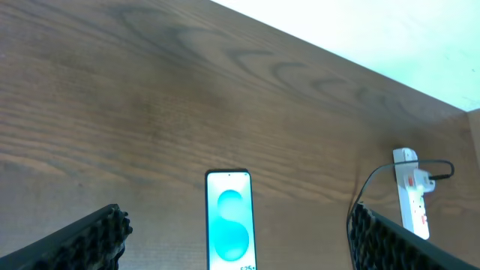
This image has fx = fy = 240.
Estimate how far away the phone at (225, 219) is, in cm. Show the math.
Physical span ≈ 7.4 cm
Endpoints: (206, 220), (253, 219)
Span in pixels = sqrt((253 - 206)^2 + (220 - 219)^2) = 47 px
Depth = focal length * physical span / span in pixels = 240 * 7.4 / 47 = 37.8 cm
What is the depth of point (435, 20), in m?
0.48
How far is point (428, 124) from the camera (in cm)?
70.3
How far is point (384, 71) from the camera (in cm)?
64.8
